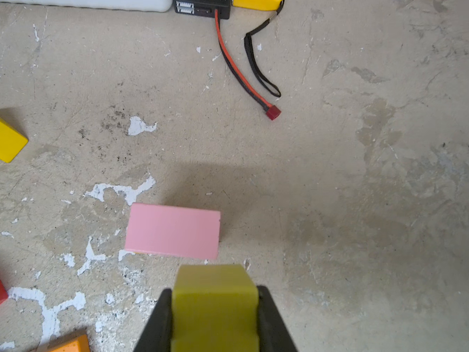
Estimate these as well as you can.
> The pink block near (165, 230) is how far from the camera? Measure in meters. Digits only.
0.151
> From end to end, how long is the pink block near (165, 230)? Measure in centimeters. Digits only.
5.9
